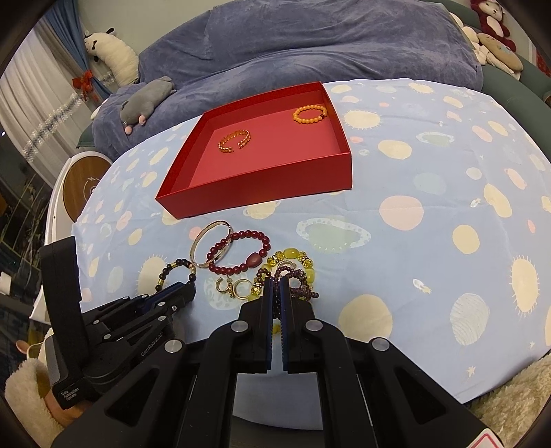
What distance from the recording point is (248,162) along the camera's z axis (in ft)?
1.00

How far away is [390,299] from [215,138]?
1.309ft

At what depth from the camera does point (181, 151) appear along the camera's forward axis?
0.995 feet

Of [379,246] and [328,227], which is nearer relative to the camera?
[379,246]

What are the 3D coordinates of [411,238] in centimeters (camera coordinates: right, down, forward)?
(12.8, 0.7, 17.5)

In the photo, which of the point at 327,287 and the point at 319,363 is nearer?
the point at 319,363

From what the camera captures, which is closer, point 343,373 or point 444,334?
point 343,373

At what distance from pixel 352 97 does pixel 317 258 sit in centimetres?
34.1

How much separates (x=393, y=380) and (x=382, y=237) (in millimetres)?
158

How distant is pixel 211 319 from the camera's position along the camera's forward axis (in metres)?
0.19

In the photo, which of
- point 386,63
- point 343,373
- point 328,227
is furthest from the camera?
point 386,63

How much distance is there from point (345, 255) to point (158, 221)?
10.78 inches

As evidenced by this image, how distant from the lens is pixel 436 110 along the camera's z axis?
0.26 metres

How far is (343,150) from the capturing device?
0.22m

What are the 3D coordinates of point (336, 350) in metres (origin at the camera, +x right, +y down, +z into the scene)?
(0.021, 0.041, 0.064)

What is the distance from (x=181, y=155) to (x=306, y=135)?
0.654 feet

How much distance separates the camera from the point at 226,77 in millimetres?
866

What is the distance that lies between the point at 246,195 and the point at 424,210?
0.652 ft

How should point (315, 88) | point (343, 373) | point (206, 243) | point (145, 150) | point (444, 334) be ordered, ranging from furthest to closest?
point (145, 150)
point (315, 88)
point (206, 243)
point (444, 334)
point (343, 373)

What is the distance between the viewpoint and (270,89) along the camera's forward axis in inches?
29.92

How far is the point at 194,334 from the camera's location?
187 mm

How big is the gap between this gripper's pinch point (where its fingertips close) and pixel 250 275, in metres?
0.08

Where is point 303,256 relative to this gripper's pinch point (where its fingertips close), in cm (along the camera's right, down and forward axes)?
(2.4, -1.3, 6.8)

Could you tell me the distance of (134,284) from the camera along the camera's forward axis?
0.807ft

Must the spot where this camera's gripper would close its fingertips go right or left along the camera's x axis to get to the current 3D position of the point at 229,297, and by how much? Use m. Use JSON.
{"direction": "left", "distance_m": 0.047}

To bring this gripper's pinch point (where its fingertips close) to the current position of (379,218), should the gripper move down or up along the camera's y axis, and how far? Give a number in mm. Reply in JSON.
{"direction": "up", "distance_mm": 50}

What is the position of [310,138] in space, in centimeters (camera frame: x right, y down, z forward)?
(5.0, -13.9, 29.5)
